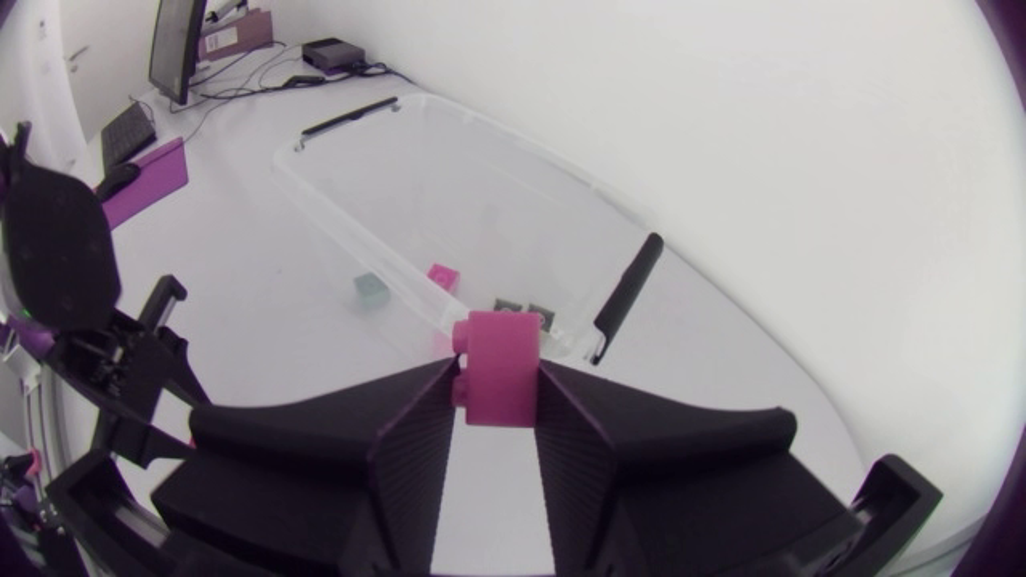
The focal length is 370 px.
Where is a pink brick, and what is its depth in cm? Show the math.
Position in the image: (497, 369)
Endpoints: (496, 311), (496, 425)
Size in pixels = 425 − 311 = 114 px
Actual size ≈ 3.2 cm
Distance = focal length × actual size ÷ size in pixels = 370 × 3.2 ÷ 114 = 10.4 cm
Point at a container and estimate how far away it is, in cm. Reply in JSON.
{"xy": [345, 119], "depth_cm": 28.7}
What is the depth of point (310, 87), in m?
0.740
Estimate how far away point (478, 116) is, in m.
0.326
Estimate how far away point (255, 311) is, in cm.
34.0
